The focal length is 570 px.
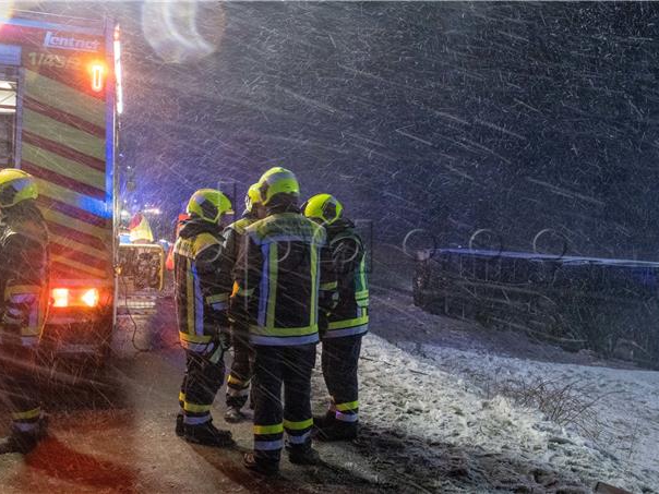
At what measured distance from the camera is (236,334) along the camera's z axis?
4027 mm

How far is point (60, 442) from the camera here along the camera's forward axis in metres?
4.12

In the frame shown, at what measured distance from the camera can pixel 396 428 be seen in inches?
184

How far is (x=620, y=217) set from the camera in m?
33.0

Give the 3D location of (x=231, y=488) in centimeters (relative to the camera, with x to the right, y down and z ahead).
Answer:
(-58, 144, 347)

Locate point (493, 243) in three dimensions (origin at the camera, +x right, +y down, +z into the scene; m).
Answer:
(10.95, -0.22, 37.36)

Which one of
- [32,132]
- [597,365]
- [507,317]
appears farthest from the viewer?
[507,317]

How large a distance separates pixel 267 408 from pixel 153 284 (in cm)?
712

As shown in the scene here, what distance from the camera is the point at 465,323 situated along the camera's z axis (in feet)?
43.1

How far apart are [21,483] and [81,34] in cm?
407

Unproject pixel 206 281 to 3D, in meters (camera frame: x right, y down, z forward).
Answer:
(-0.89, 0.25, 4.22)

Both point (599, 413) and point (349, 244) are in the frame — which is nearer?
point (349, 244)

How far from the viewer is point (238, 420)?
4.71 meters

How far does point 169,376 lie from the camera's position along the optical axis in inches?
238

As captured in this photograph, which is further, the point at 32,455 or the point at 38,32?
the point at 38,32

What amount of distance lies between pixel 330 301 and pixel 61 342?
2763 mm

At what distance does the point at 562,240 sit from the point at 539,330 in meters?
23.0

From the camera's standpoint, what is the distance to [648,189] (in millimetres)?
33810

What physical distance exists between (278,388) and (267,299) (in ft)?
1.84

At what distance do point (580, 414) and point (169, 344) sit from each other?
518 cm

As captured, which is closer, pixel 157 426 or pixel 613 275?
pixel 157 426

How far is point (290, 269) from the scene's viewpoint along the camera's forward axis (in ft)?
12.1

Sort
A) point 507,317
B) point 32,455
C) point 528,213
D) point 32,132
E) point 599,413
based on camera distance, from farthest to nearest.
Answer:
1. point 528,213
2. point 507,317
3. point 599,413
4. point 32,132
5. point 32,455
